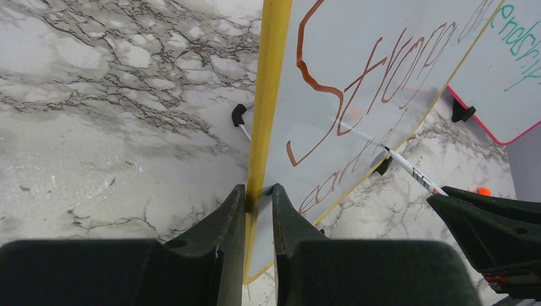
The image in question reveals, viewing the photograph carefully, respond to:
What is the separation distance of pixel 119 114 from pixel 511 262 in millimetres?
360

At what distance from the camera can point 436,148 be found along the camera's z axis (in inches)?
19.67

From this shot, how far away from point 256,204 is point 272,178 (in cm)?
1.5

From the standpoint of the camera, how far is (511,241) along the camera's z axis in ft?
0.751

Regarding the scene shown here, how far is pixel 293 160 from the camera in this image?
14.0 cm

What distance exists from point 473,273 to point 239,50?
54.7 cm

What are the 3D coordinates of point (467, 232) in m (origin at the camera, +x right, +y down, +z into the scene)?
(0.188, 0.074, 0.264)

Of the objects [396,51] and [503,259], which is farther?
[503,259]

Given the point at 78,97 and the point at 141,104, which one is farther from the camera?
the point at 141,104

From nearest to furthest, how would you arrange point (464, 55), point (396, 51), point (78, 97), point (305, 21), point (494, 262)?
point (305, 21) → point (396, 51) → point (78, 97) → point (494, 262) → point (464, 55)

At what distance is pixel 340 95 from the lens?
13.2 centimetres

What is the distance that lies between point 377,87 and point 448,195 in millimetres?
191

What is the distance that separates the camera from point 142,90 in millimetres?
252

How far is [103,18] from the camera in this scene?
245 mm

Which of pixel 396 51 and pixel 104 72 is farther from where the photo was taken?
pixel 104 72

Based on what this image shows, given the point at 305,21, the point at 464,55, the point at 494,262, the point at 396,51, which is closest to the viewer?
the point at 305,21

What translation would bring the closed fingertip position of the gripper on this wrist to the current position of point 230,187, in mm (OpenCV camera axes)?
(-36, 12, 131)

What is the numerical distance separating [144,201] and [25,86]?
124 millimetres

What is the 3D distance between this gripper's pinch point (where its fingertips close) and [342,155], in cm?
7.9

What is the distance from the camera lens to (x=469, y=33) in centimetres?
25.1

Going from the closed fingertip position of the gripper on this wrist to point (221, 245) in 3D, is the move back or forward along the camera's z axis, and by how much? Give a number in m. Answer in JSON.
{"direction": "back", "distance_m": 0.078}

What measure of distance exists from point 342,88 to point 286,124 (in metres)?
0.037

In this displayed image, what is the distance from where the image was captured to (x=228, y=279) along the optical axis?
7.4 centimetres

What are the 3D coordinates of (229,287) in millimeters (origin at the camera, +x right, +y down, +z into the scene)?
(-12, 37, 76)

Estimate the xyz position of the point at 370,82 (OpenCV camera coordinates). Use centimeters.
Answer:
(5.4, -4.0, 15.0)

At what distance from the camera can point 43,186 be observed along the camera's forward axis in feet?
0.666

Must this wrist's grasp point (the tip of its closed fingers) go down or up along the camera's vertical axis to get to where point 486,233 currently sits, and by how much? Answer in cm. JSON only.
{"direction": "down", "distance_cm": 5.1}
